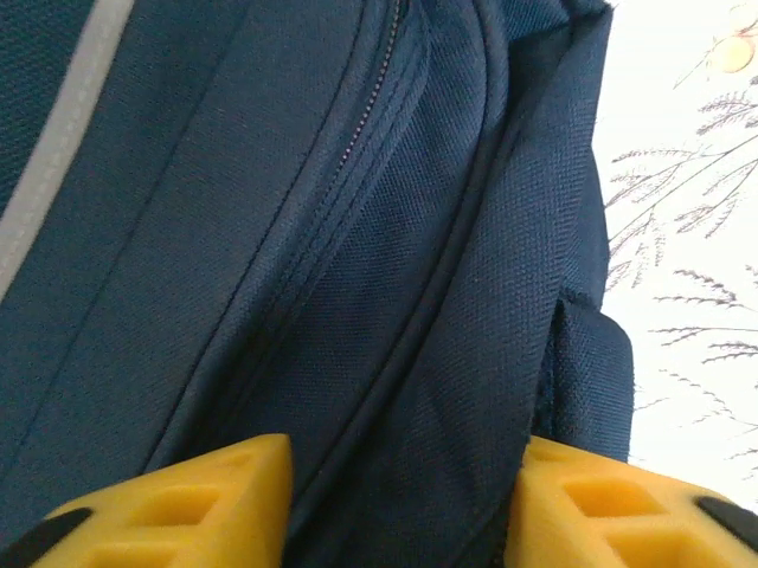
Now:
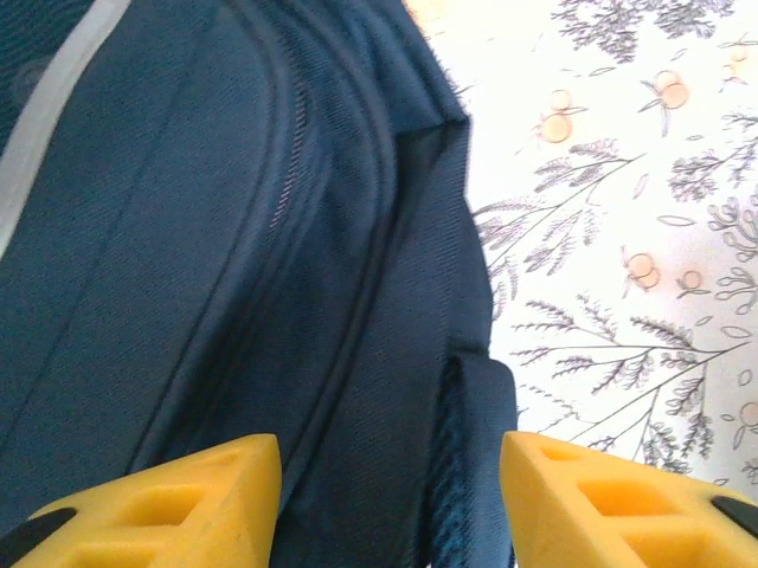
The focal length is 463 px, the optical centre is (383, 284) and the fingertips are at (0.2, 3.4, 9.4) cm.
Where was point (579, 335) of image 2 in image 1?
[743, 315]
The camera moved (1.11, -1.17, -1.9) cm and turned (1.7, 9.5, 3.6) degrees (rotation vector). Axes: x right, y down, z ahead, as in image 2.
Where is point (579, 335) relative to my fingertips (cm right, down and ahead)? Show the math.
Same point in image 1: (743, 315)
Lens distortion: small
Corrected for the turn = (743, 315) rotated by (-1.7, -9.5, -3.6) degrees = (635, 307)
Parallax in x = 635 - 579 = 56 px
Pixels from centre = 635 - 383 = 252 px
Depth = (focal length * move right - pixels from centre * move ahead) / parallax = (463 * 1.11 - 252 * (-1.9)) / 56 = (513.93 - (-478.8)) / 56 = 992.73 / 56 = 17.7 cm
Right of the camera = (x - centre x) * depth / focal length = (579 - 383) * 17.7 / 463 = 7.5 cm
Down from the camera = (y - centre y) * depth / focal length = (335 - 284) * 17.7 / 463 = 1.9 cm
Offset = (right, down, depth) - fingertips = (7.5, 1.9, 17.7) - (0.2, 3.4, 9.4) = (7.3, -1.5, 8.3) cm
Between the fingers? no
